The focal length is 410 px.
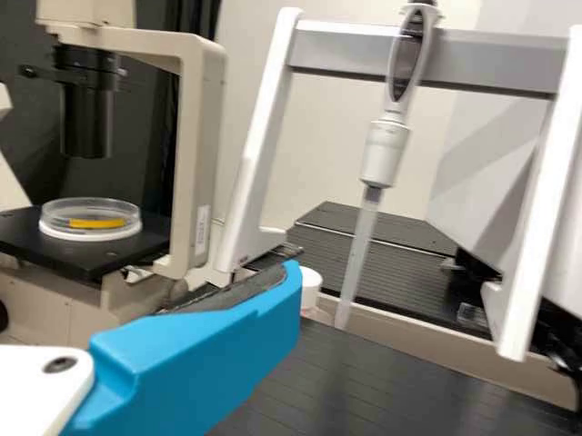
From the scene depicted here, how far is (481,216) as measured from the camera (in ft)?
1.558

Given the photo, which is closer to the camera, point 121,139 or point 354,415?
point 354,415

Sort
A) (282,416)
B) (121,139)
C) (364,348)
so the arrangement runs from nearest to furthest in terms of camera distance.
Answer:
1. (282,416)
2. (364,348)
3. (121,139)

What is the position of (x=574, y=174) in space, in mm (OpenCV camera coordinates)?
(243, -37, 352)

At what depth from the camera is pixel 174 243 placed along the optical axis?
391mm

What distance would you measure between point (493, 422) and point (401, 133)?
0.223m

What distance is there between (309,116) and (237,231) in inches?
31.12

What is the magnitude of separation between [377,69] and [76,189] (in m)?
0.897

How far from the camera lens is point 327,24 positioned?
1.326 ft

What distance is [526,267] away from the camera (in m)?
0.342

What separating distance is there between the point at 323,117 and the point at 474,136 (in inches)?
24.96

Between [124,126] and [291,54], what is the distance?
835mm

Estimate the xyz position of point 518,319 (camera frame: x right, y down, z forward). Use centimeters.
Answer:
(18.9, 8.4, 34.1)

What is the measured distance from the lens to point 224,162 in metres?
1.244

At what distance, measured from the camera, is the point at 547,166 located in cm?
34.0

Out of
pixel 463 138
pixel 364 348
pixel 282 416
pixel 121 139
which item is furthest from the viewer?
pixel 121 139

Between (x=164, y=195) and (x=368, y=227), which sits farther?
(x=164, y=195)

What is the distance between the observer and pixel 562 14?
0.397m

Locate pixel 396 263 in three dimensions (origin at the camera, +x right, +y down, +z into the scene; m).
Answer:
(0.145, 0.063, 0.561)

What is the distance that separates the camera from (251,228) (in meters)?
0.438

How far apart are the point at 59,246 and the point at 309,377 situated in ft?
0.874

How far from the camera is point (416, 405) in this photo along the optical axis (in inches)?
10.50

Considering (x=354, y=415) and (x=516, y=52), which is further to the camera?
(x=516, y=52)
